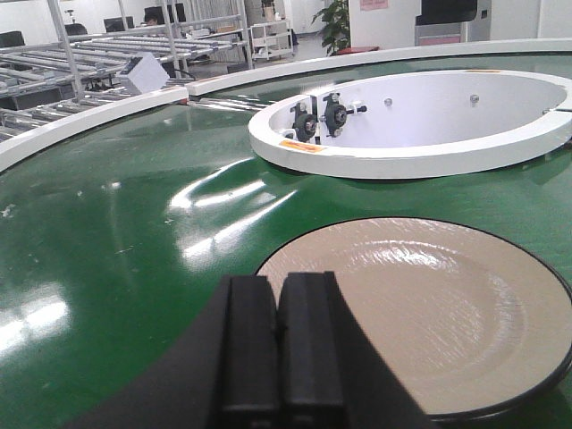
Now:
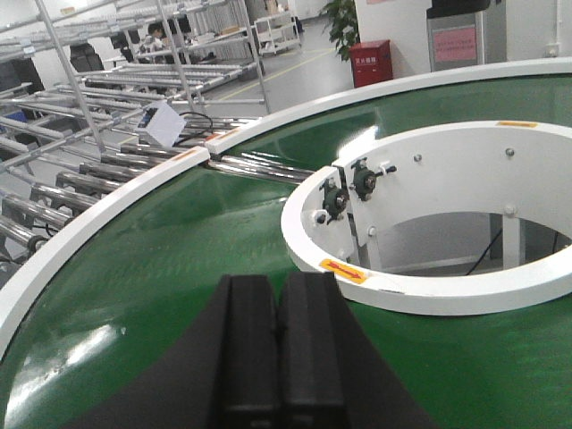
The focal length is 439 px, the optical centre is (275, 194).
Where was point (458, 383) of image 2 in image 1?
hidden
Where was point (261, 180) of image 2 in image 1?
[236, 112]
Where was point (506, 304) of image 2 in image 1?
[448, 168]
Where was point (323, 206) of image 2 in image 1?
[292, 127]
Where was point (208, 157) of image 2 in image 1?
[187, 97]
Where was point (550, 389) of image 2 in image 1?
[480, 218]
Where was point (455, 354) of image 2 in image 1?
[395, 201]
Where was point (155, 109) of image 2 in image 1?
[139, 58]
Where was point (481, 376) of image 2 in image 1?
[416, 212]
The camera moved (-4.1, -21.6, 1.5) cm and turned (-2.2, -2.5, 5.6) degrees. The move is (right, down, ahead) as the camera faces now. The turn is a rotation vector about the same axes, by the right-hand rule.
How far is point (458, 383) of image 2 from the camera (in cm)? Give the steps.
Match in image 1: hidden, so can't triangulate
Estimated depth: about 48.6 cm
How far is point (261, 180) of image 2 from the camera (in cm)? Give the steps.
Match in image 1: (236, 112)
Lens distortion: small
With the camera's turn undone = (236, 112) rotated by (2.2, 2.5, -5.6) degrees = (246, 98)
Disparity in y = 98 - 180 = -82 px
Pixels from centre = 98 - 194 = -96 px
Depth = (focal length * move down - pixels from centre * move ahead) / disparity = (439 * (-21.6) - (-96) * 1.5) / (-82) = (-9482.4 - (-144)) / (-82) = -9338.4 / (-82) = 113.9 cm
